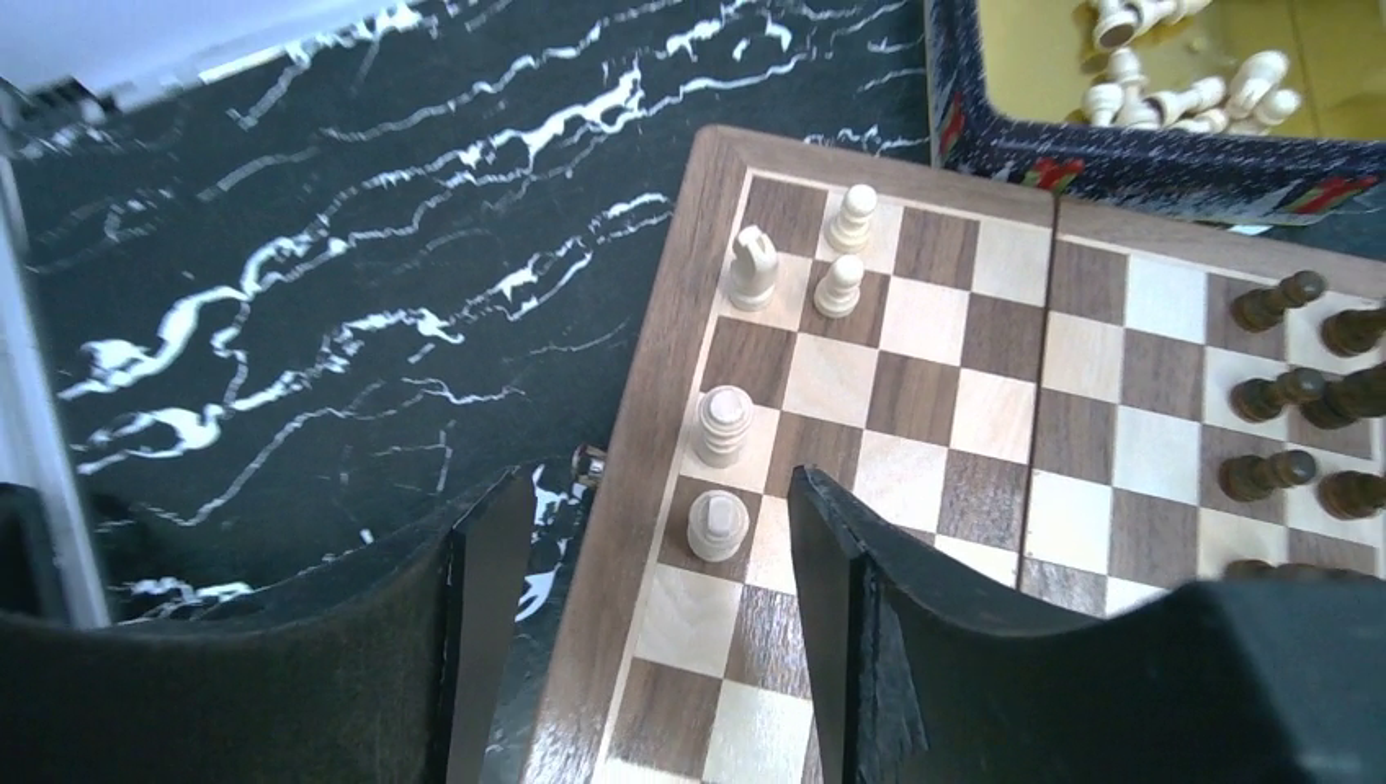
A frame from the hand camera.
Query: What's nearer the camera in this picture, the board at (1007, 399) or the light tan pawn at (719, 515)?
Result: light tan pawn
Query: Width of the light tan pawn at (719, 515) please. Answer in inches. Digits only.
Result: 0.7
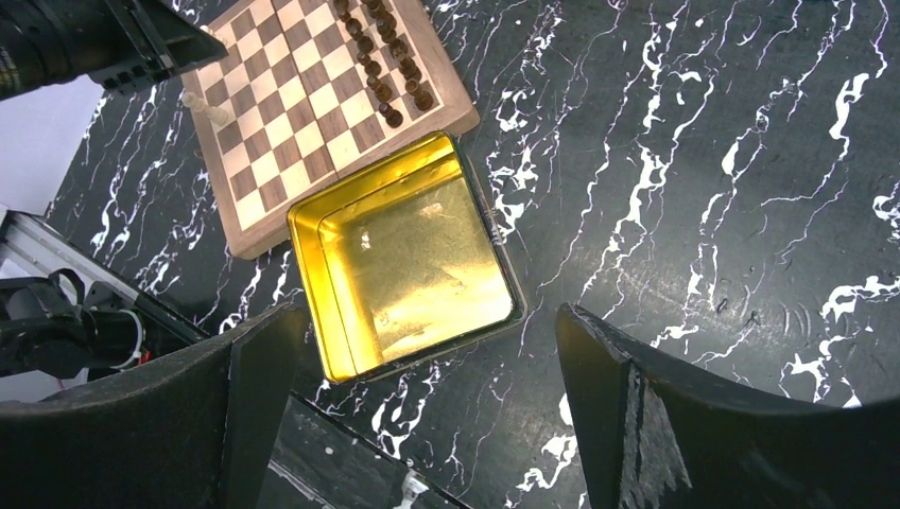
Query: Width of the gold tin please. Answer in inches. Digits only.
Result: 6.7
